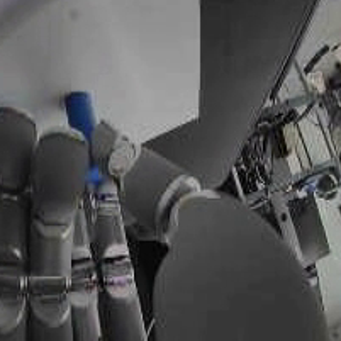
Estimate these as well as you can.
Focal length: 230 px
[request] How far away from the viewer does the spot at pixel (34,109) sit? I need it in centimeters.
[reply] About 11.8 centimeters.
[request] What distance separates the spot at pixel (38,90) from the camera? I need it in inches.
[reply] About 4.3 inches.
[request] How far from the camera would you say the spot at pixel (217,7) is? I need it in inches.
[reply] About 5.0 inches.
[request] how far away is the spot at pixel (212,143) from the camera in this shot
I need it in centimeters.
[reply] About 32.3 centimeters.
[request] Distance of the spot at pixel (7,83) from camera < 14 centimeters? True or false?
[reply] True.
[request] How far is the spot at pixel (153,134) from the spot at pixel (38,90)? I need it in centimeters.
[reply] About 12.6 centimeters.
